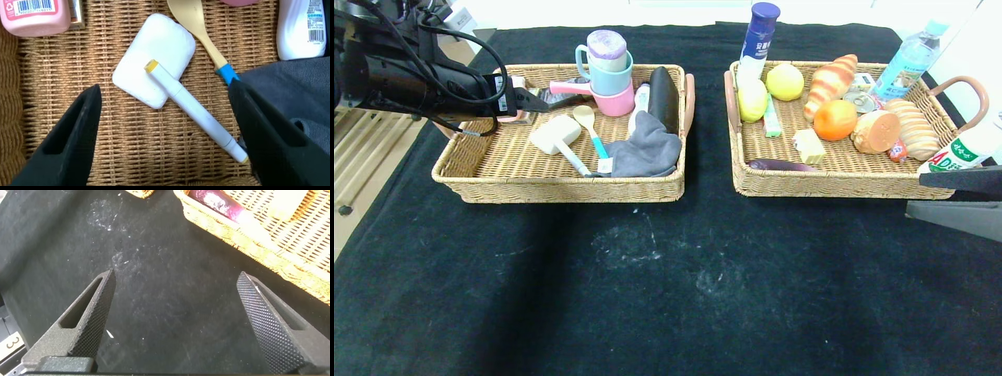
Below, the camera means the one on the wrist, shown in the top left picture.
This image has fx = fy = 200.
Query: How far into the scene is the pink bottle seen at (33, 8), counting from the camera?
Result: 153 mm
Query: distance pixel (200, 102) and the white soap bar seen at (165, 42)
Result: 82 mm
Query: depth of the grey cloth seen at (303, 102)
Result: 228 mm
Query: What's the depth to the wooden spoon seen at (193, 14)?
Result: 225 mm
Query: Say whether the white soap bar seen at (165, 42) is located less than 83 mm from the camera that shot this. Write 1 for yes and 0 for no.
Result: 0
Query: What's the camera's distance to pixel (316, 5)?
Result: 223 mm
